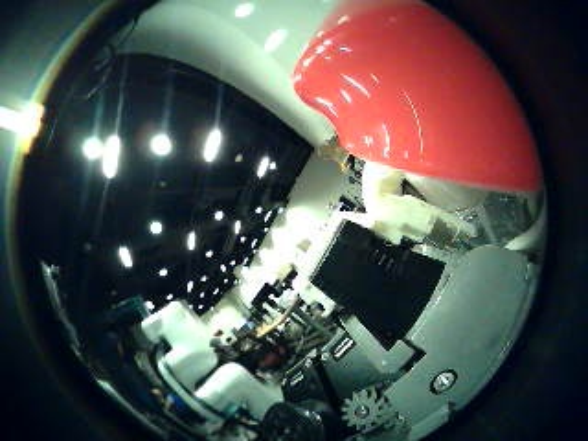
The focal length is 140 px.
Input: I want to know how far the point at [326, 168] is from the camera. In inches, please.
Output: 227.2 inches.
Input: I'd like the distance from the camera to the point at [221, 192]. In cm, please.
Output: 386.1 centimeters.
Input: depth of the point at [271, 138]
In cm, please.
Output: 408.6 centimeters.
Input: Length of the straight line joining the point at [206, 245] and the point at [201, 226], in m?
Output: 1.016 meters.
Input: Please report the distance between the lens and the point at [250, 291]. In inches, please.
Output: 275.4 inches.
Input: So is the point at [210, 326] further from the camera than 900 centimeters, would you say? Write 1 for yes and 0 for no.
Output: 0
